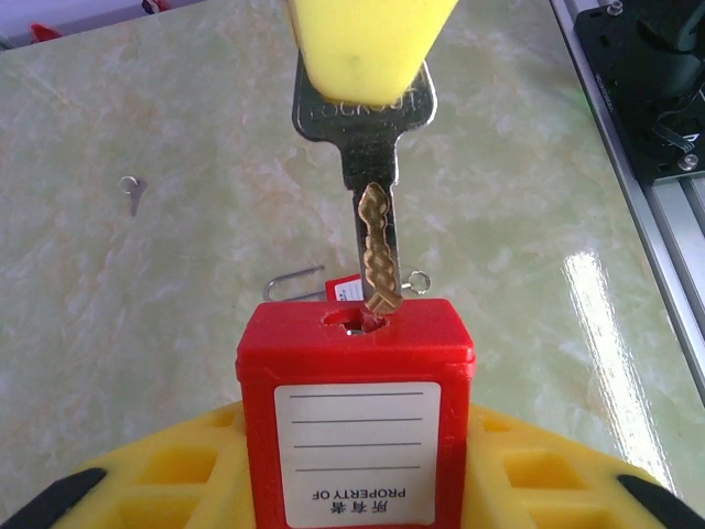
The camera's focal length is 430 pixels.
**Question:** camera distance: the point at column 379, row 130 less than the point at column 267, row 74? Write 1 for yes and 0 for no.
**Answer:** 1

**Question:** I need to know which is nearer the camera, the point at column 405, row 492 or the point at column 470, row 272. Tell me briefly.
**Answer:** The point at column 405, row 492 is nearer the lens.

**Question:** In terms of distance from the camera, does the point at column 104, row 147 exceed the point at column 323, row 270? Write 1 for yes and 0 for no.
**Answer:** 1

